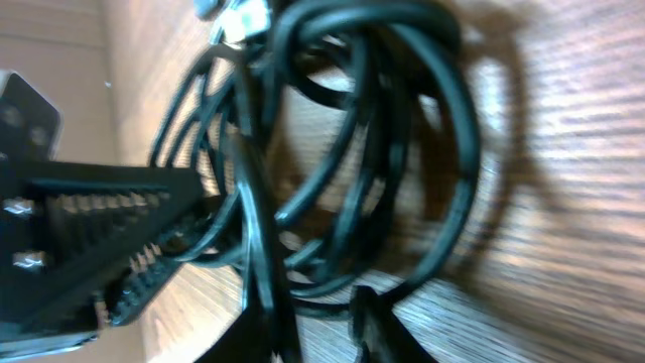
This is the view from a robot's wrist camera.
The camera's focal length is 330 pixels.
In camera coordinates, pixel column 370, row 223 has a depth of 10.5 centimetres.
In camera coordinates, pixel column 18, row 332 has a depth of 10.3 centimetres.
In camera coordinates, pixel column 416, row 224 has a depth of 10.1 centimetres.
In camera coordinates, pixel column 401, row 224 has a depth of 10.6 centimetres.
In camera coordinates, pixel column 148, row 202 has a depth of 13.5 centimetres.
In camera coordinates, pixel column 416, row 128 has a depth of 9.7 centimetres.
